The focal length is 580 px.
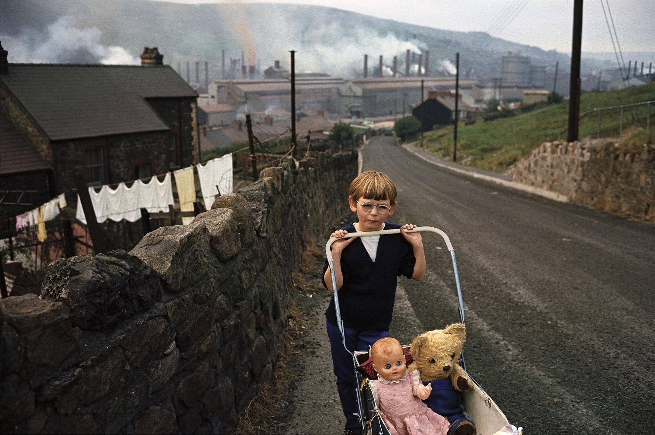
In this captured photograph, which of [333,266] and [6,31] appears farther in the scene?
[6,31]

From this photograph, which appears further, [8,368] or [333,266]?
[333,266]

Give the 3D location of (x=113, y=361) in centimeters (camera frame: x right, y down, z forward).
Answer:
(-104, 70, 282)

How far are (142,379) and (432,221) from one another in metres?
12.8

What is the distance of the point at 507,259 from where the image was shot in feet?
35.3

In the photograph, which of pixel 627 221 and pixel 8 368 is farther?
pixel 627 221

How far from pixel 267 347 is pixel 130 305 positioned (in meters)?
2.58

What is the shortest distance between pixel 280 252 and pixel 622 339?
13.7 ft

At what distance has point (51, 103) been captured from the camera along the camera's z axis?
2431 cm

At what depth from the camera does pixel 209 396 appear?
3.98 m

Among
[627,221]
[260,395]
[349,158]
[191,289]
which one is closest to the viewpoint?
[191,289]

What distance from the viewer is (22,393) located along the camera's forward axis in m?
2.23

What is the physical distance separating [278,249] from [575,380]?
11.7ft

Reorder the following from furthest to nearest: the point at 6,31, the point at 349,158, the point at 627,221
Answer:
the point at 349,158 → the point at 627,221 → the point at 6,31

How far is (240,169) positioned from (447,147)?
35655 millimetres

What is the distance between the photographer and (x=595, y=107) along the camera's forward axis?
43.3 metres

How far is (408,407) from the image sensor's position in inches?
141

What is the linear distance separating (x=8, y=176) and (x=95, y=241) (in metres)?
12.4

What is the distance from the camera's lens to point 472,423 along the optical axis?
359 centimetres

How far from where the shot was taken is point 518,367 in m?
6.04

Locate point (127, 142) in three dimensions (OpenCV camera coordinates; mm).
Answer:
(-8963, -3389, 26047)

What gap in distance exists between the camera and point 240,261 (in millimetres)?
4891

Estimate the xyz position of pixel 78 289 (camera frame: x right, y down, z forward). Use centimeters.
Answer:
(-114, 33, 265)
